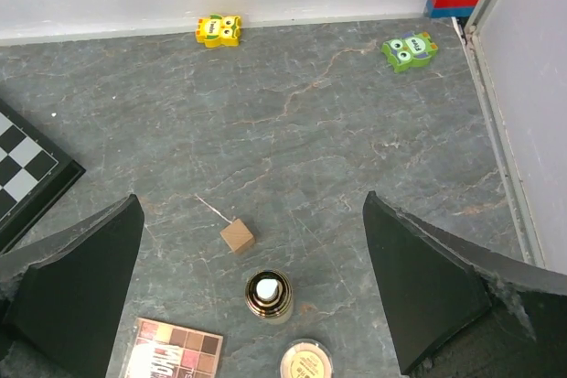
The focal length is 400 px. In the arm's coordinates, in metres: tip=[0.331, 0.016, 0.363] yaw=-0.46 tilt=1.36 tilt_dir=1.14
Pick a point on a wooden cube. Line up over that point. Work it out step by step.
Wooden cube: at (240, 240)
Where the gripper would land: (277, 289)
Gap right in the image ≈ -0.048 m
Gap up in the image ≈ 0.075 m
Image right, in the arm's axes = (cos(yaw), sin(yaw)) = (cos(-0.46), sin(-0.46)) = (0.896, -0.444)
Image up, in the arm's axes = (-sin(yaw), cos(yaw)) = (0.444, 0.896)
Move = gap right * image right + gap up * image up = -0.048 * (0.896, -0.444) + 0.075 * (0.444, 0.896) = (-0.010, 0.089) m
Goal = tip + move = (0.331, 0.016) + (-0.010, 0.089) = (0.321, 0.105) m
Length of the move = sqrt((-0.010)^2 + 0.089^2) = 0.090 m
Lined up before moving (within 0.02 m)? 0.090 >= 0.02, so no
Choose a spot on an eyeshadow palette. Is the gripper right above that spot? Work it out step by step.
Eyeshadow palette: at (176, 352)
Where the gripper would land: (277, 289)
Gap right in the image ≈ -0.124 m
Gap up in the image ≈ -0.046 m
Image right, in the arm's axes = (cos(yaw), sin(yaw)) = (cos(-0.46), sin(-0.46)) = (0.896, -0.444)
Image up, in the arm's axes = (-sin(yaw), cos(yaw)) = (0.444, 0.896)
Move = gap right * image right + gap up * image up = -0.124 * (0.896, -0.444) + (-0.046) * (0.444, 0.896) = (-0.132, 0.014) m
Goal = tip + move = (0.331, 0.016) + (-0.132, 0.014) = (0.199, 0.030) m
Length of the move = sqrt((-0.132)^2 + 0.014^2) = 0.133 m
Lined up (within 0.02 m)? 0.133 >= 0.02, so no
